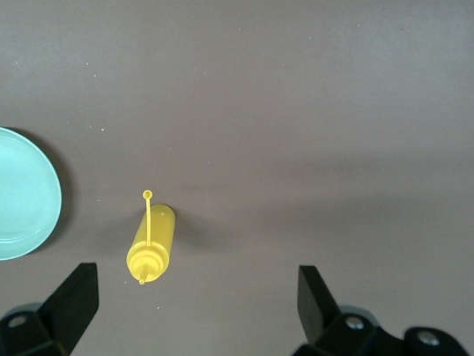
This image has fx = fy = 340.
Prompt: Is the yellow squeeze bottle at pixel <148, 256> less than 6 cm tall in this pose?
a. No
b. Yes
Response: a. No

